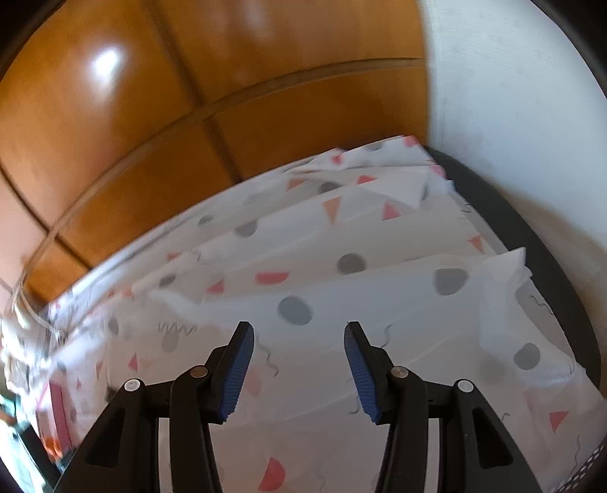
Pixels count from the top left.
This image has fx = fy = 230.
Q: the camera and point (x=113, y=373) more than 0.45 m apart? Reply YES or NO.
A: NO.
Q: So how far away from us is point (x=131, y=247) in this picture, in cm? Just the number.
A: 35.1
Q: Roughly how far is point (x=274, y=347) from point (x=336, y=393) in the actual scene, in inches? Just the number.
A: 2.9
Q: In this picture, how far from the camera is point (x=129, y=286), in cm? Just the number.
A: 27.4
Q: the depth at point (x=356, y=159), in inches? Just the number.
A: 11.4
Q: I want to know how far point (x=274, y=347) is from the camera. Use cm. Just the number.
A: 21.8
